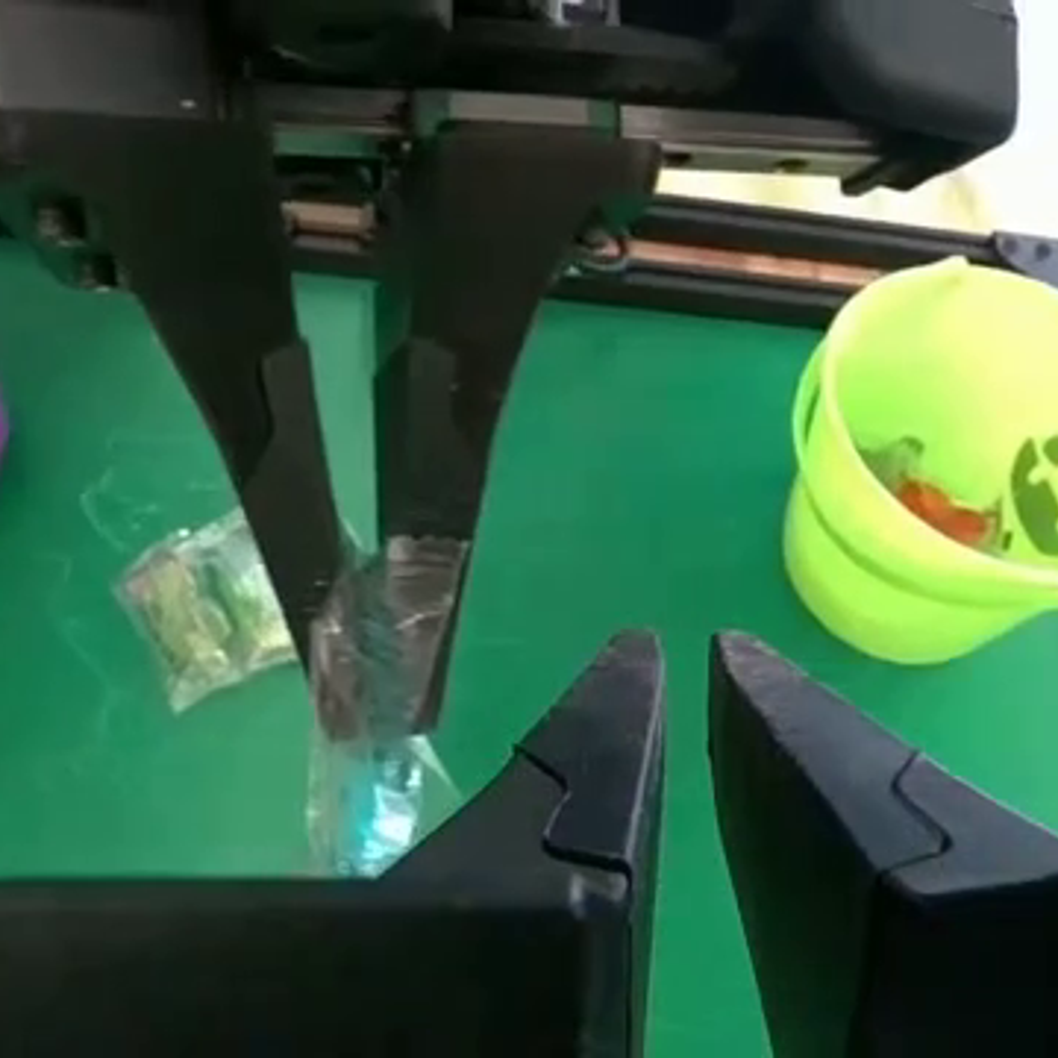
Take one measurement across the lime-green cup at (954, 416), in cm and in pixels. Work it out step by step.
Actual size ≈ 14.6 cm
Opposite edges: (895, 275), (1039, 616)
Apparent size = √((1039 − 895)² + (616 − 275)²) = 370 px
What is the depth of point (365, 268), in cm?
49.6
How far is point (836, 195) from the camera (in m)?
0.587
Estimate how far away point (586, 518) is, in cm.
44.3
